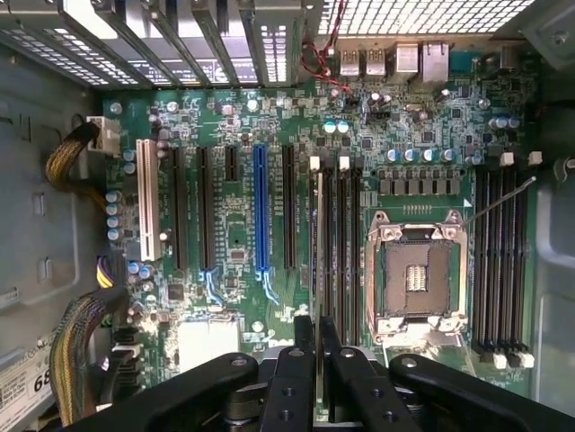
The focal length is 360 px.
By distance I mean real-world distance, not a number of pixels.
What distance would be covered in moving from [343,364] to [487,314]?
21.5 cm

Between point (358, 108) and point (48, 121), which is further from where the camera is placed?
point (358, 108)

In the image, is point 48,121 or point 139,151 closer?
point 48,121

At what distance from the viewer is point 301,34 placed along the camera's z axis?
0.175 m

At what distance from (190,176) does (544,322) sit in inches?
11.18

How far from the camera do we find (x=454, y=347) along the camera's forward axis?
0.887ft

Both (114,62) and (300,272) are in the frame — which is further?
(300,272)

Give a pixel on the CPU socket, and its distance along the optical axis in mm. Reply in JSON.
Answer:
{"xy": [418, 274], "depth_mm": 266}

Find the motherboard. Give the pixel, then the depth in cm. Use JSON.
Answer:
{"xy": [225, 117], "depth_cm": 25.9}

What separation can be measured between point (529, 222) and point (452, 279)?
0.072 meters

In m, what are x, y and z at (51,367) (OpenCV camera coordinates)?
(-0.124, 0.078, 0.185)

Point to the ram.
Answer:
(320, 253)

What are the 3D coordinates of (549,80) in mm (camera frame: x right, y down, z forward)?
(188, -100, 250)

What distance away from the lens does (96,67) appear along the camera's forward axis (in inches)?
8.28

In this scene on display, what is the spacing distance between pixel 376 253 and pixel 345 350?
159 millimetres

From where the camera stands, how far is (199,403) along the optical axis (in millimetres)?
85

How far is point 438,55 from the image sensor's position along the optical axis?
227 mm

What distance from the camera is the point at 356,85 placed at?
0.841ft

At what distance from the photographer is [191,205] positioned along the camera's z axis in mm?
263

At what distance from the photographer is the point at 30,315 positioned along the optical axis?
0.195 metres
